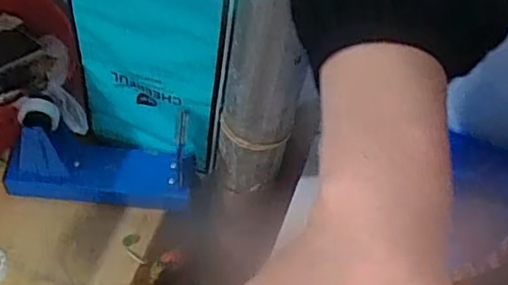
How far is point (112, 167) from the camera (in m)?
0.607
